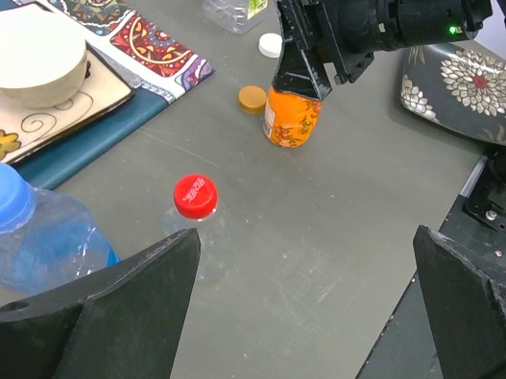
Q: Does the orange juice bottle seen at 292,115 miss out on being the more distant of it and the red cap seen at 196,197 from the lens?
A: No
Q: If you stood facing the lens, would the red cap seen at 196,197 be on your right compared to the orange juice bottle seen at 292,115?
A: Yes
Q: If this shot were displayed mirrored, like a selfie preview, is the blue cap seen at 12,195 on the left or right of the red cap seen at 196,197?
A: Right
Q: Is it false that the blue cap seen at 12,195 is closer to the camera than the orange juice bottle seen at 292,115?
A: No
